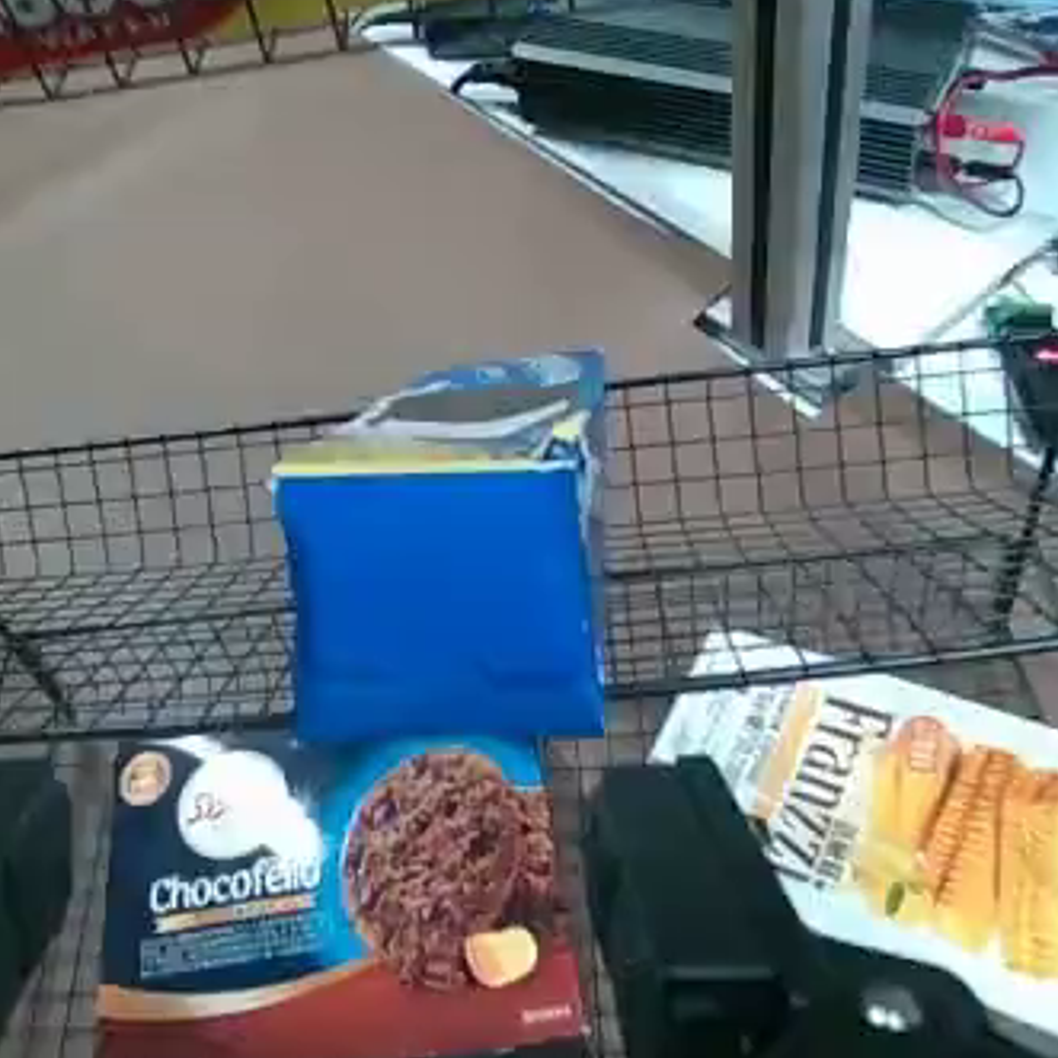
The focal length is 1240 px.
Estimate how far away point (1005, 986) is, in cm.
36.2
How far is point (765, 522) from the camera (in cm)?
55.0
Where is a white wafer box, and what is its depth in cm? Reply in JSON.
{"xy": [944, 829], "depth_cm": 39.7}
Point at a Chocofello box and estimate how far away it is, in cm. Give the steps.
Position in the image: (324, 909)
Endpoints: (107, 926), (554, 870)
Size in the image = √((554 − 107)² + (926 − 870)²) = 450 px
Real size ≈ 15.1 cm
Depth = focal length × real size ÷ size in the image = 1240 × 15.1 ÷ 450 = 41.6 cm
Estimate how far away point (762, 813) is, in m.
0.415
